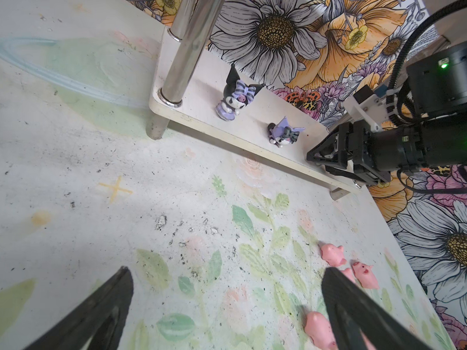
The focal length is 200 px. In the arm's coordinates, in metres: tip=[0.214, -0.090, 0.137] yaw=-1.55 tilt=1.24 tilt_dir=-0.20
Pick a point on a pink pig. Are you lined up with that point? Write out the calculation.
Pink pig: pixel (317, 329)
Where the gripper would land if lowered vertically: (148, 314)
Gap right in the image ≈ 0.208 m
Gap up in the image ≈ -0.006 m
Image right, in the arm's axes = (cos(yaw), sin(yaw)) = (cos(-1.55), sin(-1.55)) = (0.021, -1.000)
Image up, in the arm's axes = (-sin(yaw), cos(yaw)) = (1.000, 0.021)
Move = gap right × image right + gap up × image up = 0.208 × (0.021, -1.000) + (-0.006) × (1.000, 0.021) = (-0.002, -0.208) m
Target = tip + move = (0.214, -0.090) + (-0.002, -0.208) = (0.212, -0.298) m
Length of the move = √((-0.002)² + (-0.208)²) = 0.208 m
Lined up (within 0.02 m)? 0.208 ≥ 0.02, so no
